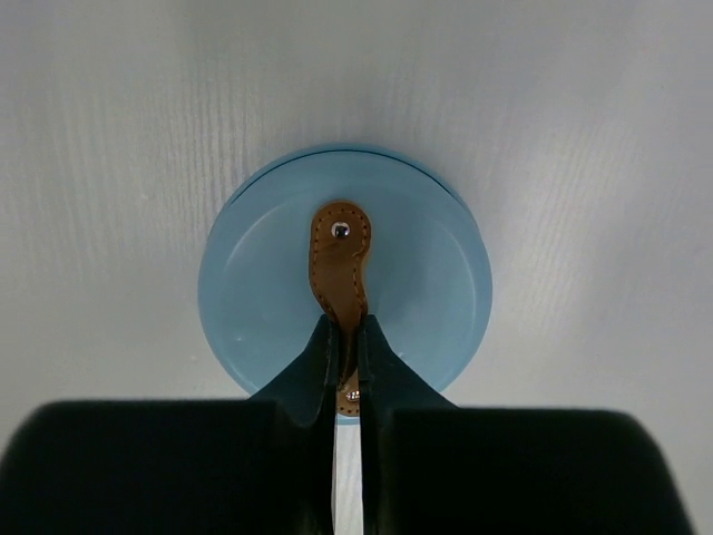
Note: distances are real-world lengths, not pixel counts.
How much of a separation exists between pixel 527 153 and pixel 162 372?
0.169m

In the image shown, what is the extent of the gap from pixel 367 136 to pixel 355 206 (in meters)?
0.029

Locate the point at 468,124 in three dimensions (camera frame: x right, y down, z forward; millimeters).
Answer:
(38, -51, 149)

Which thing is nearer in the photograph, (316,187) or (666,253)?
(316,187)

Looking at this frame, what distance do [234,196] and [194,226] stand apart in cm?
2.0

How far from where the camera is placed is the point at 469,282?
152 mm

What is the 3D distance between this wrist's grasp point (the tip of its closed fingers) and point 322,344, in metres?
0.035

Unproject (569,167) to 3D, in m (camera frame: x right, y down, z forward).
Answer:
(0.077, -0.038, 0.156)

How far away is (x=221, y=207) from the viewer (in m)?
0.157

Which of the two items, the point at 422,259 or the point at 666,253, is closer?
the point at 422,259

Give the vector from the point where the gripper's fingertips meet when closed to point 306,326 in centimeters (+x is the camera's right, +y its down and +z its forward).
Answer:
(-1.6, -0.1, 0.0)

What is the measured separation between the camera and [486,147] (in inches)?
5.99

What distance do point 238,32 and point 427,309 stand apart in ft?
0.358

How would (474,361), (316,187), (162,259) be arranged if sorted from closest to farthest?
(316,187) < (162,259) < (474,361)

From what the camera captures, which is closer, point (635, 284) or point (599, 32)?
point (599, 32)

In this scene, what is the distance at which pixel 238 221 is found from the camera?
144 millimetres

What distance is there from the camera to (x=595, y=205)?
0.532 feet

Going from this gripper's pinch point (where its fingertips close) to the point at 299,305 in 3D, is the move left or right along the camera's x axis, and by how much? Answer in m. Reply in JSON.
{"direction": "left", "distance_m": 0.018}

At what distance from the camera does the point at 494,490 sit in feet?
0.101

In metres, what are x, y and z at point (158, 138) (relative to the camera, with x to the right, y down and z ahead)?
(-0.068, -0.045, 0.147)

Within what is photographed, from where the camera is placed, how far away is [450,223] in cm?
14.6

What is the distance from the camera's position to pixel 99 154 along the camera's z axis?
5.82 inches

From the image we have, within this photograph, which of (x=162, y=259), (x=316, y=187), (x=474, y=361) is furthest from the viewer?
(x=474, y=361)

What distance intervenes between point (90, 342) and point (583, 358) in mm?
208

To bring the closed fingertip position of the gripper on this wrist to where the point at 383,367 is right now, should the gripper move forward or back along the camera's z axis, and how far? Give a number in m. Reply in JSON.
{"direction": "back", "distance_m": 0.050}

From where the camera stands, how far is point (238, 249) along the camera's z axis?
0.475ft

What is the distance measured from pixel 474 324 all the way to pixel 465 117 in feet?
0.239
